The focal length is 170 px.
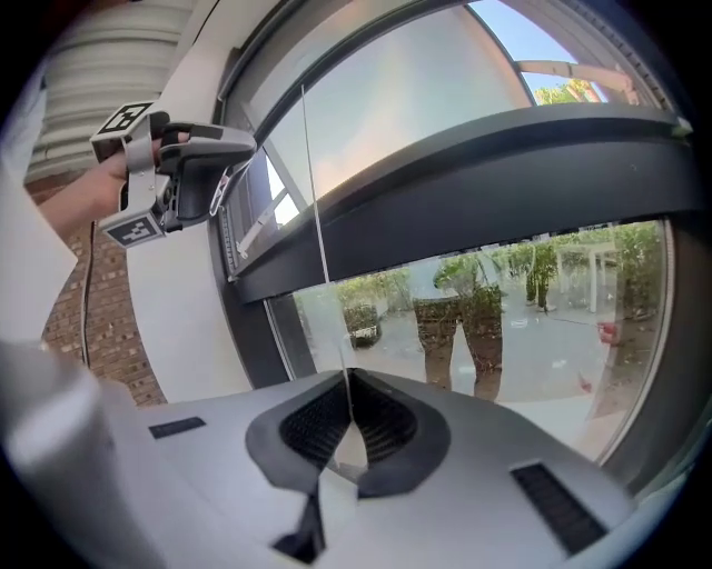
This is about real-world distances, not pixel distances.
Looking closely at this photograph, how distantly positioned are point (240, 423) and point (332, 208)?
180 mm

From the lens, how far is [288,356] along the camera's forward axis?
20.11 inches

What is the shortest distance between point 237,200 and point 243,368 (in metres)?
0.52

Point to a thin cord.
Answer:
(317, 222)

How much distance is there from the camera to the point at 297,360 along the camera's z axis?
0.53m

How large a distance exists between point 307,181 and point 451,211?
24.25 inches

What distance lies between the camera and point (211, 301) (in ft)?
1.28

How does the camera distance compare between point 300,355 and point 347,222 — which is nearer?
point 347,222

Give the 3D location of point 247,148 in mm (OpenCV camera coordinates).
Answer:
(-126, -159, 141)

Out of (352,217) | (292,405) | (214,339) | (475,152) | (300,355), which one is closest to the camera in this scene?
(292,405)

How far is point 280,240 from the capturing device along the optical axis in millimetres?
223

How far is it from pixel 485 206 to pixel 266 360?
601 millimetres

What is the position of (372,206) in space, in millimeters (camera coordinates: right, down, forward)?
(15, -76, 151)

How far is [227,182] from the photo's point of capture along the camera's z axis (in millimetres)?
164

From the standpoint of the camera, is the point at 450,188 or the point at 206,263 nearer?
the point at 450,188

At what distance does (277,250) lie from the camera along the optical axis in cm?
25.2

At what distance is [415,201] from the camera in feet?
0.42

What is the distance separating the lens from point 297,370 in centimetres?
52.2
